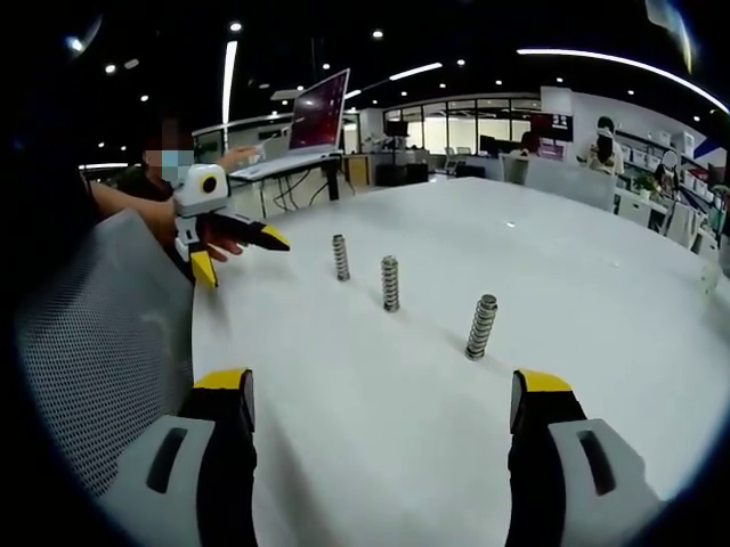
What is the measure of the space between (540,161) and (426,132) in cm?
551.0

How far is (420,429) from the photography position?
0.132 m

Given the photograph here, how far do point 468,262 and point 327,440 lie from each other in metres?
0.284

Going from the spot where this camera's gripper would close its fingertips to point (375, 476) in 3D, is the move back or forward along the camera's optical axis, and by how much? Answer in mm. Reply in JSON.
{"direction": "back", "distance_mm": 22}

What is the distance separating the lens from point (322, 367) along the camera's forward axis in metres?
0.186

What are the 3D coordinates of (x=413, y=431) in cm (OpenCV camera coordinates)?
(2.5, 10.6, 13.1)

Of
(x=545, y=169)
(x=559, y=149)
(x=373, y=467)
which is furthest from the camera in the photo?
(x=559, y=149)

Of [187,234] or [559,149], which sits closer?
[187,234]

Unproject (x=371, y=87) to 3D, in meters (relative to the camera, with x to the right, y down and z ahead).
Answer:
(-0.075, -4.253, 4.502)

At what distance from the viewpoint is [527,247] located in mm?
360

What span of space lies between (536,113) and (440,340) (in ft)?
12.523

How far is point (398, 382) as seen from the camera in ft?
0.553

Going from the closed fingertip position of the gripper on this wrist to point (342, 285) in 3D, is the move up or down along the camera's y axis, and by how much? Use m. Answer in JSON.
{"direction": "up", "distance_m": 0.042}

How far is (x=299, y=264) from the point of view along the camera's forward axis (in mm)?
356

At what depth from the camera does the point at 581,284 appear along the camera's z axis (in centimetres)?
24.8

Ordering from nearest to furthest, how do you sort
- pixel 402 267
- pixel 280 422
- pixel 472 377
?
pixel 280 422 → pixel 472 377 → pixel 402 267

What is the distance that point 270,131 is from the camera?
4.802m

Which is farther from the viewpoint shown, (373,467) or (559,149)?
(559,149)

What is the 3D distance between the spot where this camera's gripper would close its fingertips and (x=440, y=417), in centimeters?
5.8

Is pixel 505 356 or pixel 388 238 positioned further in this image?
pixel 388 238

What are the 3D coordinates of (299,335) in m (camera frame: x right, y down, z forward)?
(-0.072, 0.064, 0.220)

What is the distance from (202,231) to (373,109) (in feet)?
21.790

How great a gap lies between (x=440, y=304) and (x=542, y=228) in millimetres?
386

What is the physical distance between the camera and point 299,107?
68.6 cm

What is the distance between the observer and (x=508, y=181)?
80.85 inches

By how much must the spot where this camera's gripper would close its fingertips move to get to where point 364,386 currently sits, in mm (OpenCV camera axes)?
(-12, 27, 42)

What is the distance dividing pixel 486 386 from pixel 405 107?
6.771m
